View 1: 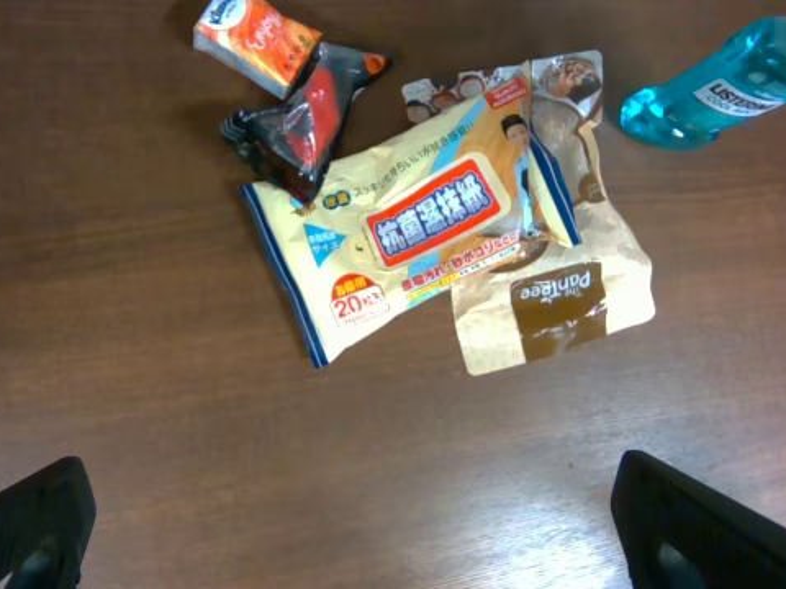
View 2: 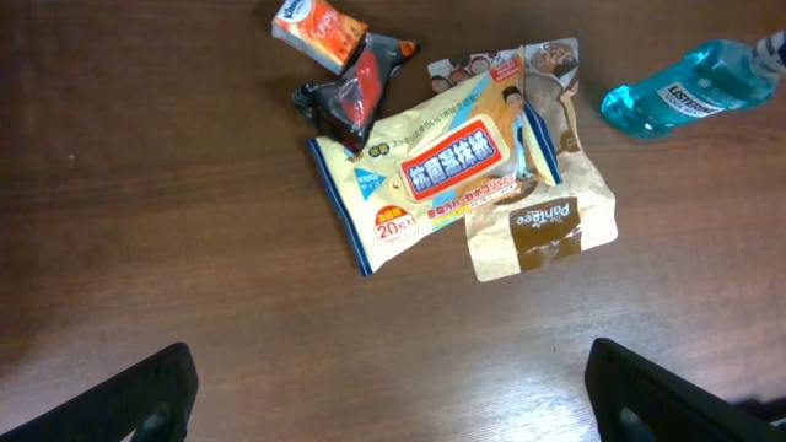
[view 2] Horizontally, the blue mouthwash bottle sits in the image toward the right.
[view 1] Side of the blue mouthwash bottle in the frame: right.
